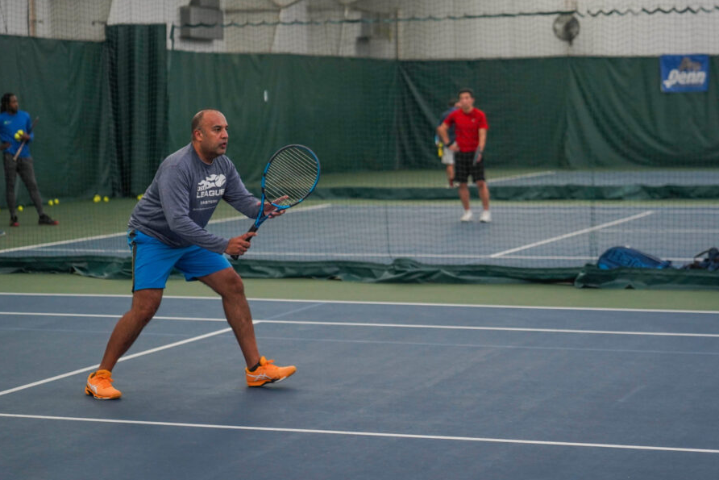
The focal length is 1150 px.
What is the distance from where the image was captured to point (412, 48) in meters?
30.1

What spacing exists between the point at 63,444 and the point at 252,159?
17.8 m

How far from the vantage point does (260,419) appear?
5.48 meters

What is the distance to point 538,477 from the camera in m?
4.49

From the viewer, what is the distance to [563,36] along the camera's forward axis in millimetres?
28399

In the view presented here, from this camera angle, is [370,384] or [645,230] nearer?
[370,384]

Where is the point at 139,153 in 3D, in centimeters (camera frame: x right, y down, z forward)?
(-381, -149, 1993)

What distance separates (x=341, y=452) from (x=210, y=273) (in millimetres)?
1541

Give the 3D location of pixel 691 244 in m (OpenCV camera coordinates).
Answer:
(3.57, 0.05, 12.31)

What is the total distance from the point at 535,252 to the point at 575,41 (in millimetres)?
17699

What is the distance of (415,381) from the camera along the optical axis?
6237mm

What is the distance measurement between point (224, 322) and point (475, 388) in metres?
2.63

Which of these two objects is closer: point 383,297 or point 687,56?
point 383,297

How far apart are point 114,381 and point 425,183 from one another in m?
17.0

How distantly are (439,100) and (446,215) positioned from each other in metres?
12.0

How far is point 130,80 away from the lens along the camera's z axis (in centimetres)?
1995

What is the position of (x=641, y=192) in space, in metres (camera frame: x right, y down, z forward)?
(4.19, -0.71, 17.07)

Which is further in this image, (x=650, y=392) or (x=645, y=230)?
(x=645, y=230)

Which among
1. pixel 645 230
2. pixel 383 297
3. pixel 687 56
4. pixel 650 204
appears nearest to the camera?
pixel 383 297

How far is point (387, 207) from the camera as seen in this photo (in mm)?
18069

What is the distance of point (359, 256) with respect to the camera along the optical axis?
12.1 meters

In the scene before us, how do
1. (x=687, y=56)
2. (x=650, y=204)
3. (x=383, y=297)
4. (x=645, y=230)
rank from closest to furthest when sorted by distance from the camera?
(x=383, y=297), (x=645, y=230), (x=650, y=204), (x=687, y=56)

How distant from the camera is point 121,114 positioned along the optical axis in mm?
19912
